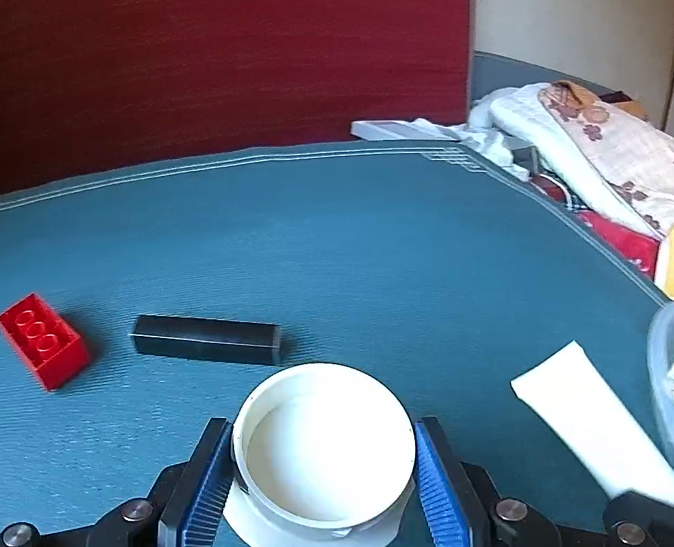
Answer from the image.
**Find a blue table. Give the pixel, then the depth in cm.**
327,246, 32.4cm

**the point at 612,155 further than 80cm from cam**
Yes

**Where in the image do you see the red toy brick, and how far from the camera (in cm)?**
44,339, 19.0cm

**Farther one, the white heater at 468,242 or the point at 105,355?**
Not found

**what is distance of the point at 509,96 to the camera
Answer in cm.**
149.8cm

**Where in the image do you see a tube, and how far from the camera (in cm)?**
597,419, 13.6cm

